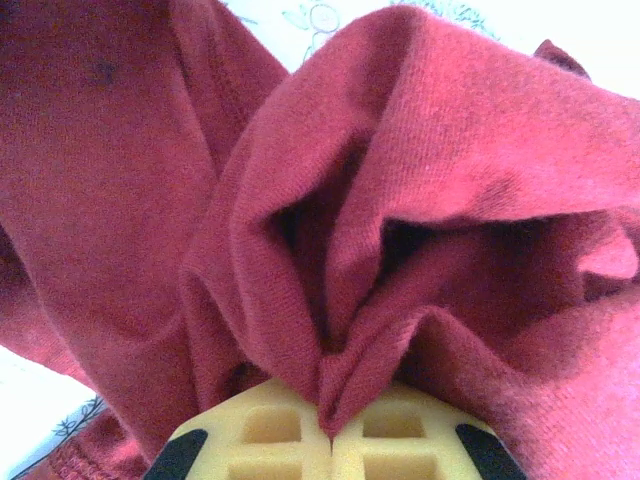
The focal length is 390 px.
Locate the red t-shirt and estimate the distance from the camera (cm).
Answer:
[400, 200], 6.4 cm

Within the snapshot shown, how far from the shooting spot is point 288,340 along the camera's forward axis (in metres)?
0.073

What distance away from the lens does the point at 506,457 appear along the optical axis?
55mm

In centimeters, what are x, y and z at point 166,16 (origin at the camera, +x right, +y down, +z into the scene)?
(-5.2, -7.4, 12.7)

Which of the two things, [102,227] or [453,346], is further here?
[102,227]

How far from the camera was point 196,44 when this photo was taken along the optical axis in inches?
5.12

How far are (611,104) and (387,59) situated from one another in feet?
0.130

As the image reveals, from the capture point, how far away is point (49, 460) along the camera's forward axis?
0.124 meters

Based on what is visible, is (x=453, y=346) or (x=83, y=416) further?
(x=83, y=416)

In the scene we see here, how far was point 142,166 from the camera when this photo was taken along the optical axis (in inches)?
4.92

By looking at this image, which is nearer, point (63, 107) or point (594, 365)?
point (594, 365)

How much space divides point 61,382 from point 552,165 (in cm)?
14.8

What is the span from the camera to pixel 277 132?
7.2 centimetres

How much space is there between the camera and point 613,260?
0.237 feet

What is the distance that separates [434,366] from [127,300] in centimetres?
9.4

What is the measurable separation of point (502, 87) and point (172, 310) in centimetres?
10.6

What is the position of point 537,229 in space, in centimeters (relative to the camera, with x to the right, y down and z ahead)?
(4.3, -0.2, 7.8)

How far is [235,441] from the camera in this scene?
61mm
